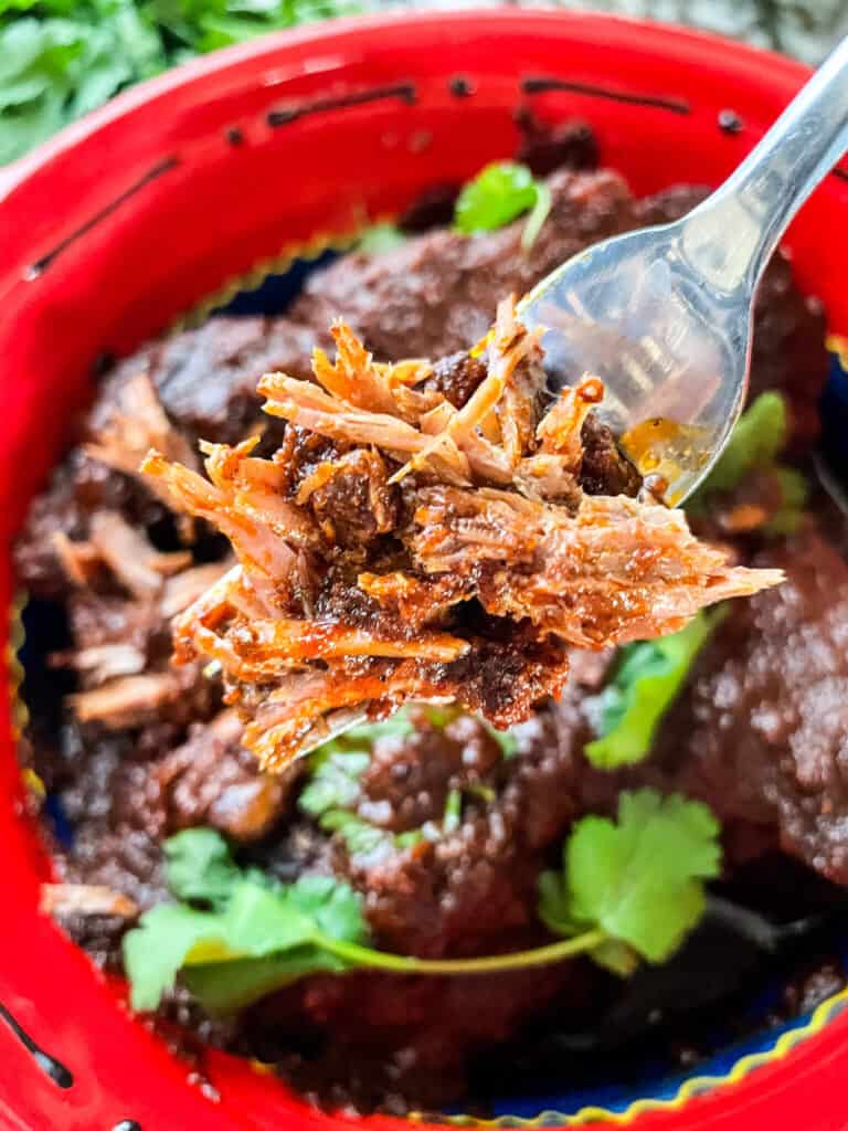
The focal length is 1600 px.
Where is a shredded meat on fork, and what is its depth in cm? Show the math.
Pixel: (424, 546)
Edge pixels: (176, 622), (777, 572)
Apparent size = sqrt((777 - 176)^2 + (622 - 572)^2) = 603 px
Actual size: about 8.0 cm
Depth = focal length * actual size / apparent size = 1600 * 8.0 / 603 = 21.2 cm
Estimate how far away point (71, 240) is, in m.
0.290
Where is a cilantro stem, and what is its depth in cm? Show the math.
Pixel: (464, 963)
Edge pixels: (317, 943), (608, 939)
Apparent size = sqrt((608 - 317)^2 + (943 - 939)^2) = 291 px
Actual size: about 4.9 cm
Depth = focal length * actual size / apparent size = 1600 * 4.9 / 291 = 26.9 cm
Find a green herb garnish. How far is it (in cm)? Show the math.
Pixel: (331, 934)
Edge pixels: (124, 952), (716, 870)
Apparent size = sqrt((716 - 124)^2 + (952 - 870)^2) = 598 px
Actual size: about 9.9 cm
Depth = focal length * actual size / apparent size = 1600 * 9.9 / 598 = 26.5 cm
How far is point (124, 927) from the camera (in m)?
0.261
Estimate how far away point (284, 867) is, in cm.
27.2
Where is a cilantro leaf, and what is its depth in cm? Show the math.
Pixel: (634, 876)
Edge pixels: (551, 928), (716, 821)
Apparent size = sqrt((716 - 551)^2 + (928 - 821)^2) = 197 px
Actual size: about 3.3 cm
Depth = focal length * actual size / apparent size = 1600 * 3.3 / 197 = 26.8 cm
